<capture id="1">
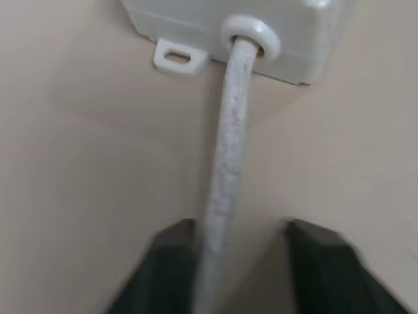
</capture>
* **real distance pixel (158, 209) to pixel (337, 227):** 1.7in.
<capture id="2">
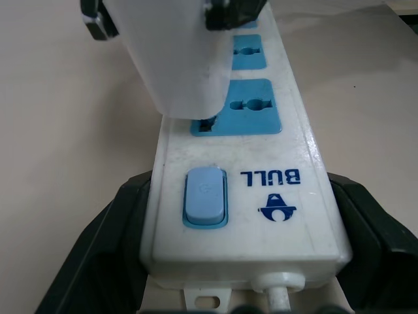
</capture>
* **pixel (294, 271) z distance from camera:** 2.7in.
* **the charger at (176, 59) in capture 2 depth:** 2.4in.
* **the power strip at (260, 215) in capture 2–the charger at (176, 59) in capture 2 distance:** 1.8in.
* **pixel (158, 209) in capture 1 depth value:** 4.2in.
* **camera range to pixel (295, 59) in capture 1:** 4.3in.
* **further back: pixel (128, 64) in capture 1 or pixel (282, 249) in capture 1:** Pixel (128, 64) in capture 1.
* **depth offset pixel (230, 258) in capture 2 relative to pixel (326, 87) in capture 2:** -3.6in.
